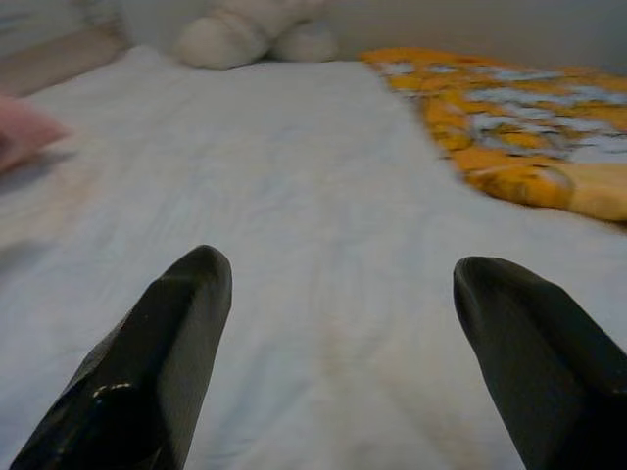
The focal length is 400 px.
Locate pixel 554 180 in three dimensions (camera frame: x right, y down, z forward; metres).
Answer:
(0.290, -0.064, 0.479)

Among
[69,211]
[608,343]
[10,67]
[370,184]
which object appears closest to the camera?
[608,343]

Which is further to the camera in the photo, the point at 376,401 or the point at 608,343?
the point at 376,401

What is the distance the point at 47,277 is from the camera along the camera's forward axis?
0.333 meters

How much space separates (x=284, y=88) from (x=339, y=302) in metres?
0.687

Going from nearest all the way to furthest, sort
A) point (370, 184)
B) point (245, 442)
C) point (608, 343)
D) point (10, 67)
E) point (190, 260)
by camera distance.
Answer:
1. point (608, 343)
2. point (190, 260)
3. point (245, 442)
4. point (370, 184)
5. point (10, 67)

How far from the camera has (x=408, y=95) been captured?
0.894m

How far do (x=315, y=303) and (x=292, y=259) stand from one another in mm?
58

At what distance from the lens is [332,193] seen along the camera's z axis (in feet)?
1.591

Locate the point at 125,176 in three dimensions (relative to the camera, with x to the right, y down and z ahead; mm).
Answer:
(-238, -72, 496)

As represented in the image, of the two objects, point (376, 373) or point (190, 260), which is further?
point (376, 373)

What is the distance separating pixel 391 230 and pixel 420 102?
0.499m

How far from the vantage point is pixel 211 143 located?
60.4 centimetres

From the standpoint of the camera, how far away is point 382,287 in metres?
0.345

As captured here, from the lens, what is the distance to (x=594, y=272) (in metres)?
0.374

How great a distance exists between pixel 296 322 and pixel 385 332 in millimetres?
70

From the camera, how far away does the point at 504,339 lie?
79 millimetres

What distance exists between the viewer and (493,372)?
0.085m

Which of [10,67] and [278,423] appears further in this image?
[10,67]

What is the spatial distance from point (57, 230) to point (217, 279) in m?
0.376

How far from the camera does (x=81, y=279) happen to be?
334 mm

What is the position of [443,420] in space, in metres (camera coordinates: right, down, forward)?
(0.087, 0.127, 0.269)

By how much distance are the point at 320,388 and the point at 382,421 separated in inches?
1.82
